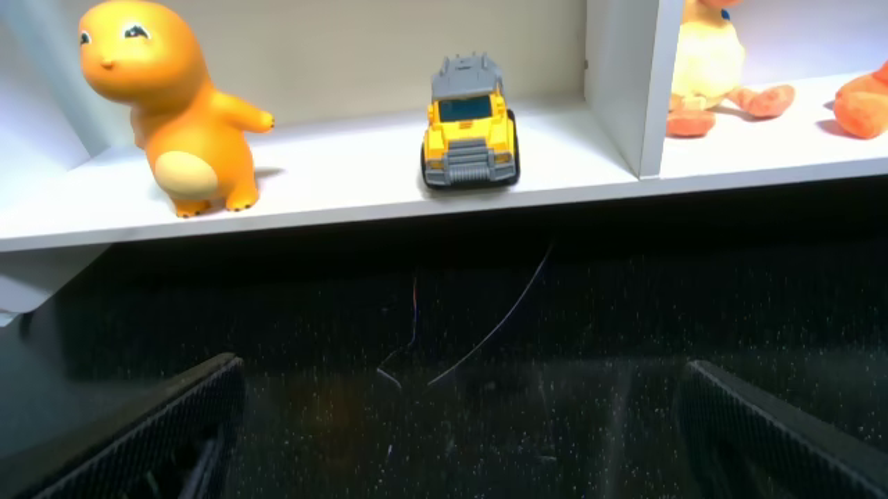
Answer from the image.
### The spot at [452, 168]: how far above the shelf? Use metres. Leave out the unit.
0.025

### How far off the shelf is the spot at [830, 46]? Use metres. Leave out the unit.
0.020

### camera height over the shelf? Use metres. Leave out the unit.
0.138

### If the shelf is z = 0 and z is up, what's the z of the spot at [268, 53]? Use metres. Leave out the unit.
0.072

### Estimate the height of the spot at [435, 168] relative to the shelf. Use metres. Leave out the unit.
0.025

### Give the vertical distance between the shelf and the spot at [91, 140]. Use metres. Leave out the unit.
0.017

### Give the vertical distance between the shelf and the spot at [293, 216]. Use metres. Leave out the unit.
0.000

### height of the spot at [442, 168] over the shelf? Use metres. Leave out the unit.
0.024

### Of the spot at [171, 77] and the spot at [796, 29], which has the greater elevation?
spot at [171, 77]

